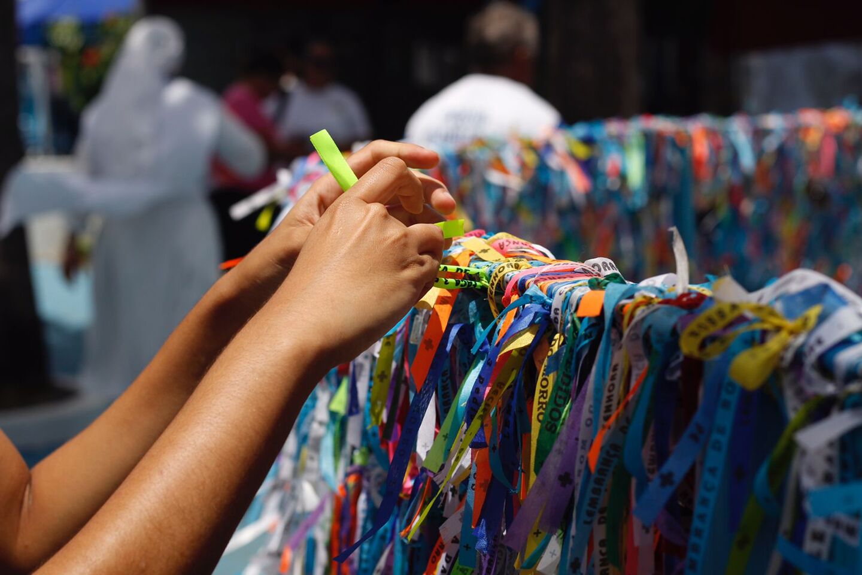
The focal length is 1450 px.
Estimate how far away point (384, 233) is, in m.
1.379
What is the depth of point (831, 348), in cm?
111.6
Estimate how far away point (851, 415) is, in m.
1.098
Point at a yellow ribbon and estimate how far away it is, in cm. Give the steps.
Pixel: (750, 358)
Edge pixels: (679, 344), (815, 323)
Size in the image = sqrt((815 - 679)**2 + (344 - 323)**2) = 138 px
Physical size ~ 11.0 cm
Distance = focal length * physical size / size in the image = 1450 * 11.0 / 138 = 115.6 cm
